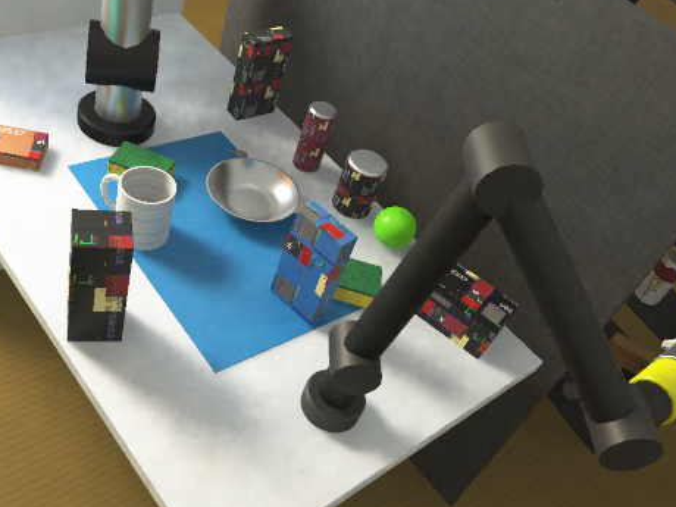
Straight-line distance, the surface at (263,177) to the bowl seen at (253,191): 0.04 metres.
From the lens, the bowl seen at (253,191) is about 1.34 metres away.
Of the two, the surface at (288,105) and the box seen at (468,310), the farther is the surface at (288,105).
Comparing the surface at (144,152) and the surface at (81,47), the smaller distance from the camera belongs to the surface at (144,152).
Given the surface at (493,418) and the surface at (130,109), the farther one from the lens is the surface at (493,418).
